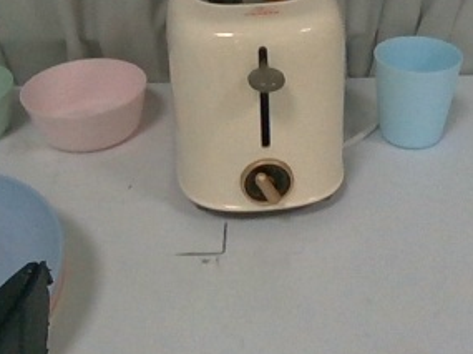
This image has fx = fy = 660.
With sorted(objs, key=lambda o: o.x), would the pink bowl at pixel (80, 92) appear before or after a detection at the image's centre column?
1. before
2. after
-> 1.
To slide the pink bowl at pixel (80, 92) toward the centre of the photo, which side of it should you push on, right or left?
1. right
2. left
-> 2.
